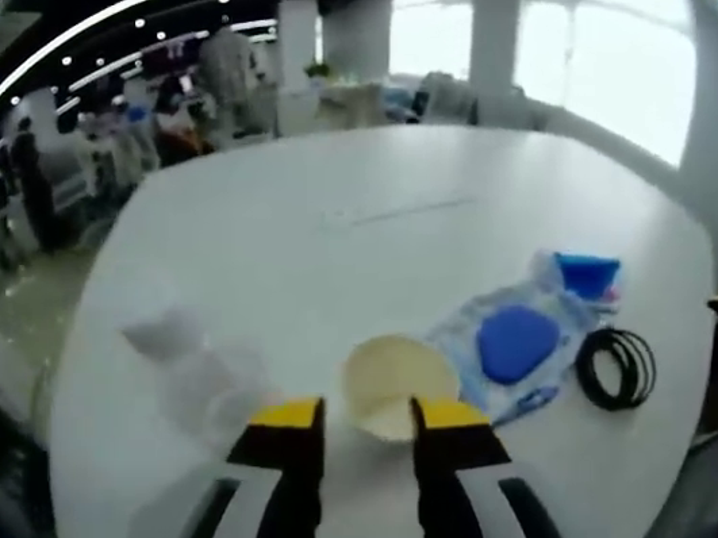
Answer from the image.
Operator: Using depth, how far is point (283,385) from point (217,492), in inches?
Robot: about 7.5 in
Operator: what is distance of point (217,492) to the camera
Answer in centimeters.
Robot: about 5.1 cm
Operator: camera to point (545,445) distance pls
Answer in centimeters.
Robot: about 17.6 cm
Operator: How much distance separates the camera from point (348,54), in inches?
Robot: about 165.5 in
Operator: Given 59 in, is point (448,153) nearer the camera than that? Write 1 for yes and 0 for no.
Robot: 1
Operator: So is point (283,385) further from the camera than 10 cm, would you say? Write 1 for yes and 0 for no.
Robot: 1
